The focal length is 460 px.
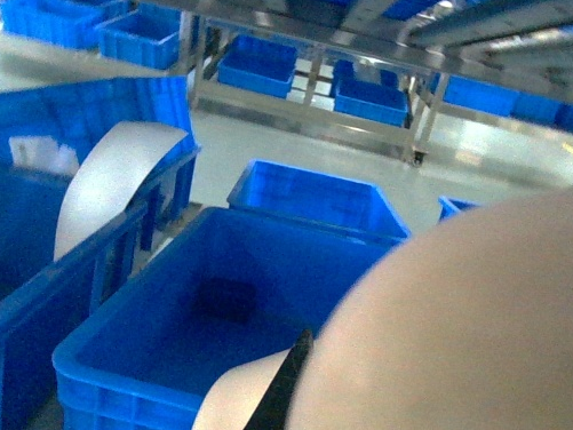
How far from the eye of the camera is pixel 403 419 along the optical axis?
5.7 cm

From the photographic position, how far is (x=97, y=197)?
1.949 feet

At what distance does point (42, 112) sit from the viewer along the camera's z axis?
2.197 feet

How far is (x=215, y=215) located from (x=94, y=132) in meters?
0.210

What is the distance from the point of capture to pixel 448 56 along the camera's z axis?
912 mm

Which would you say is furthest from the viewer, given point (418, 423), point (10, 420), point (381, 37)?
point (381, 37)

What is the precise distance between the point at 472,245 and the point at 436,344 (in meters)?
0.017

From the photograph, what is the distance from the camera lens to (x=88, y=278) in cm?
49.3

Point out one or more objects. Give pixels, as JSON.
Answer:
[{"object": "open blue crate", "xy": [177, 344]}]

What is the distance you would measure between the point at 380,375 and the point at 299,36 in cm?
90.2

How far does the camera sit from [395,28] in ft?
2.948

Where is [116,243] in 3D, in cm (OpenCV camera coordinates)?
(-21.1, 3.5, 58.0)

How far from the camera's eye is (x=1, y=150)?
0.685 m

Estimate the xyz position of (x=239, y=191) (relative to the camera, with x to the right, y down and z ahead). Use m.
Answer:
(-0.080, -0.041, 0.802)

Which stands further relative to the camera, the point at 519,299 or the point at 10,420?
the point at 10,420

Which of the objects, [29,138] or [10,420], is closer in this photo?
[10,420]

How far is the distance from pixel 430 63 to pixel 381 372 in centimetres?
92.9

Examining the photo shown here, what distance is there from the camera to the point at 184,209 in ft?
3.328
